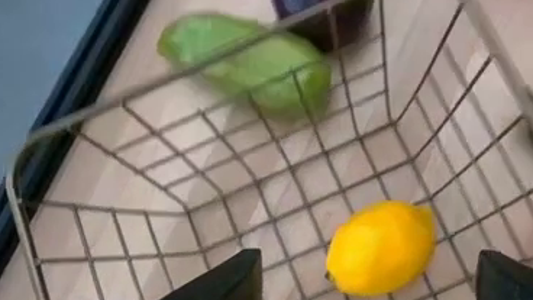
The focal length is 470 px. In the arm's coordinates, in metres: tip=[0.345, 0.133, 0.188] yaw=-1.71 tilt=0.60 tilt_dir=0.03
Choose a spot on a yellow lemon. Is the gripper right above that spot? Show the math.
Yellow lemon: at (381, 247)
Going straight down, the gripper lands at: (383, 288)
Offset right in the image ≈ 0.000 m
Offset up in the image ≈ 0.022 m
Image right, in the arm's axes = (cos(yaw), sin(yaw)) = (cos(-1.71), sin(-1.71)) = (-0.139, -0.990)
Image up, in the arm's axes = (-sin(yaw), cos(yaw)) = (0.990, -0.139)
Move = offset right · image right + offset up · image up = 0.000 · (-0.139, -0.990) + 0.022 · (0.990, -0.139) = (0.022, -0.003) m
Goal = tip + move = (0.345, 0.133) + (0.022, -0.003) = (0.367, 0.130) m
Length of the move = √(0.022² + (-0.003)²) = 0.022 m
Lined up (within 0.02 m)? 0.022 ≥ 0.02, so no
